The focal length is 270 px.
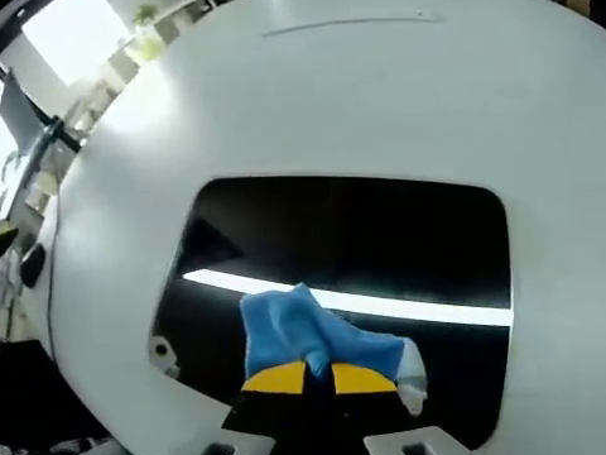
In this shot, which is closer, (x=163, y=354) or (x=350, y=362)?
(x=350, y=362)

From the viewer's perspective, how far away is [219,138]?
24.8 centimetres

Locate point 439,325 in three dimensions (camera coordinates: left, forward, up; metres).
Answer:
(-0.069, 0.116, -0.049)

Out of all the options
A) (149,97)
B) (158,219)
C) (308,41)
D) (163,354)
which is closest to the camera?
(163,354)

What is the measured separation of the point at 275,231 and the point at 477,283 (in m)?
0.125

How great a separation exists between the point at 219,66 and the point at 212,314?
37.7 cm

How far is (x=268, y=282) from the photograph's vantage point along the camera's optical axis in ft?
0.511

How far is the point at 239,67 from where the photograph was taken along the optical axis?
0.324 m

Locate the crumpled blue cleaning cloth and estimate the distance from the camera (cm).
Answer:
(311, 333), 11.1 cm

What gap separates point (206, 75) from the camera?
0.352 metres

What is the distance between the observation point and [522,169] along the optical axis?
0.142 meters

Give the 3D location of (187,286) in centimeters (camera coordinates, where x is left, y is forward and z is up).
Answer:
(8.1, 17.2, -4.0)

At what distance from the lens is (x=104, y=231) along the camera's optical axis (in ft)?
0.823

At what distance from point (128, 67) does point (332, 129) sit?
478.6 cm

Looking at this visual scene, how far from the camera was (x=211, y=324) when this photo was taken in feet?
0.504

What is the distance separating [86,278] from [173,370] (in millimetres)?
187

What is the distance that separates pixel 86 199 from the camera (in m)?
0.314

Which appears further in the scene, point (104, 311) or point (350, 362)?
point (104, 311)
